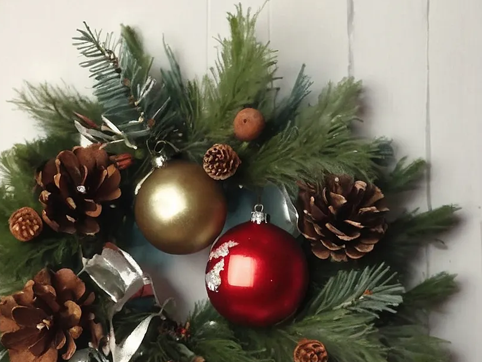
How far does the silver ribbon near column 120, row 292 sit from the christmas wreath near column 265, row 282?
The vector from the christmas wreath near column 265, row 282 to the silver ribbon near column 120, row 292 has a length of 9.6 centimetres.

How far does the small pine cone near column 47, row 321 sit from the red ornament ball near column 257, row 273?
The vector from the red ornament ball near column 257, row 273 to the small pine cone near column 47, row 321 has a length of 13.8 centimetres.

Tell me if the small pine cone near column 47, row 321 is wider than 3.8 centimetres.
yes

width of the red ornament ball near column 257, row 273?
In reality, the red ornament ball near column 257, row 273 is 6.6 centimetres wide.

